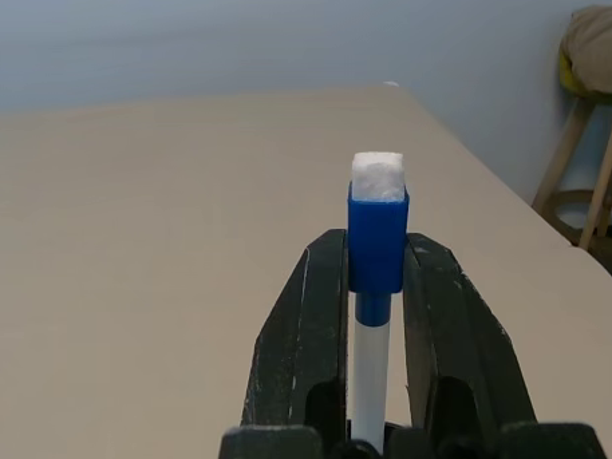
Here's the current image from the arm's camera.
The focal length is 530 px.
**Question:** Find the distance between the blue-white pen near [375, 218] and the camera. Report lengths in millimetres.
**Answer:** 116

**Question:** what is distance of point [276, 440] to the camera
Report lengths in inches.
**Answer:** 2.5

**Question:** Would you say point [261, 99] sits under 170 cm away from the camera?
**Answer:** yes

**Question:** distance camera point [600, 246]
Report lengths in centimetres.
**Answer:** 154.1

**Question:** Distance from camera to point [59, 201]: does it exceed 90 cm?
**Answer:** no

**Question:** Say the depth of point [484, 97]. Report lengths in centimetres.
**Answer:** 140.9

